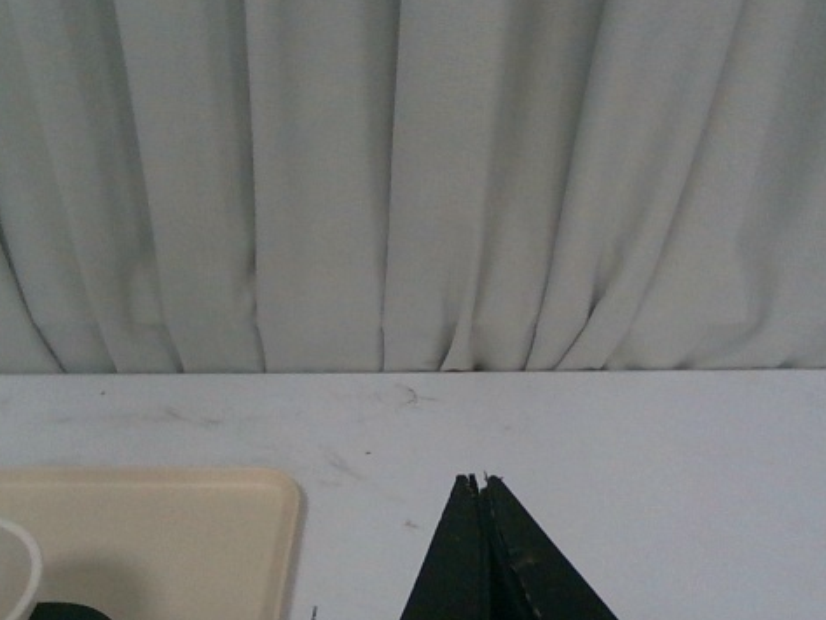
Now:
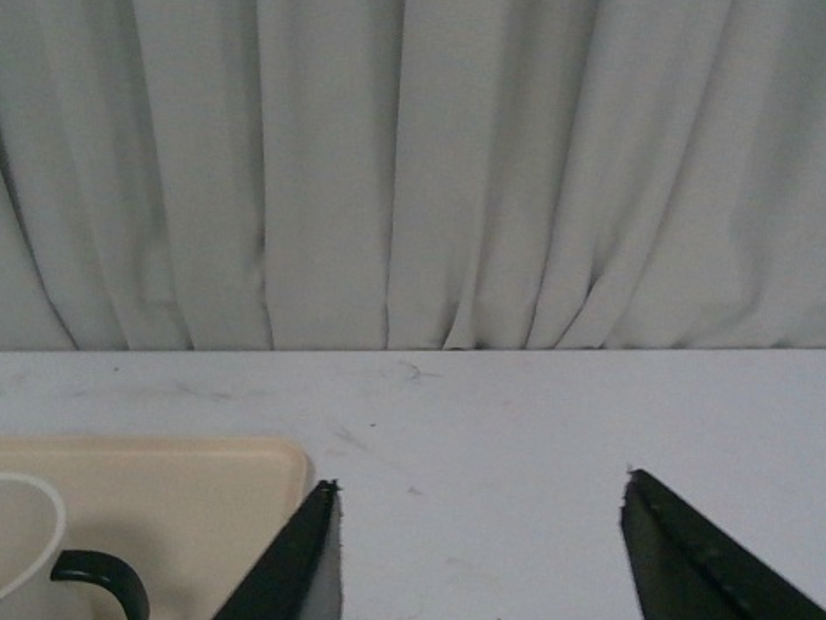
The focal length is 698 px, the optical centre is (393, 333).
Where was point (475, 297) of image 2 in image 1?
[474, 318]
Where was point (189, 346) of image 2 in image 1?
[179, 369]
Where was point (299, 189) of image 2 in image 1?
[291, 209]
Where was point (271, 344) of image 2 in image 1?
[263, 367]
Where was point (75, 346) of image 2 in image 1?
[61, 369]
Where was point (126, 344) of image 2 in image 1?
[114, 367]
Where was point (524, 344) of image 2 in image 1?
[524, 366]
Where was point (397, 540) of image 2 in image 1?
[394, 577]
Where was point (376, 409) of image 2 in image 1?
[372, 435]
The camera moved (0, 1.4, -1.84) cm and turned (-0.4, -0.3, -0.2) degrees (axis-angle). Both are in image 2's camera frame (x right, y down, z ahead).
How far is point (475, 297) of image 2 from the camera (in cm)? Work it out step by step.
In image 1: (474, 318)
Lens distortion: small
With the camera's turn undone = (474, 318) rotated by (0.4, 0.3, 0.2) degrees = (478, 313)
Parallax in y = 313 − 297 = 16 px
Pixels from centre = 313 − 333 = -20 px
Depth = (focal length × move down − pixels from centre × move ahead) ÷ parallax = (698 × 1.4 − (-20) × (-1.84)) ÷ 16 = (977.2 − 36.8) ÷ 16 = 940.4 ÷ 16 = 58.8 cm
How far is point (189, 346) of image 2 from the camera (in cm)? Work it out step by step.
In image 1: (179, 369)
Lens distortion: small
With the camera's turn undone = (179, 369) rotated by (0.4, 0.3, 0.2) degrees = (183, 363)
Parallax in y = 363 − 346 = 17 px
Pixels from centre = 363 − 333 = 30 px
Depth = (focal length × move down − pixels from centre × move ahead) ÷ parallax = (698 × 1.4 − 30 × (-1.84)) ÷ 17 = (977.2 − (-55.2)) ÷ 17 = 1032.4 ÷ 17 = 60.7 cm
